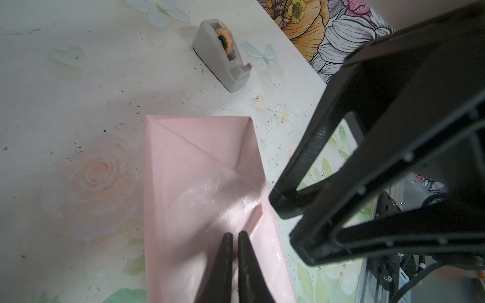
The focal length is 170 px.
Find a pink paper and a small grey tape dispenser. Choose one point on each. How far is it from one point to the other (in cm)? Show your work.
Pink paper: at (206, 195), depth: about 9.9 cm
Small grey tape dispenser: at (214, 45), depth: about 29.7 cm
Gap across the image: about 19.0 cm
Depth gap = 29.7 - 9.9 = 19.8 cm
Distance = sqrt(gap across the image^2 + depth gap^2) = sqrt(19.0^2 + 19.8^2) = 27.4 cm
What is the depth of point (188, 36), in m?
0.335
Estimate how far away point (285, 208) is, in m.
0.094
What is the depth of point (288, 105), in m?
0.395
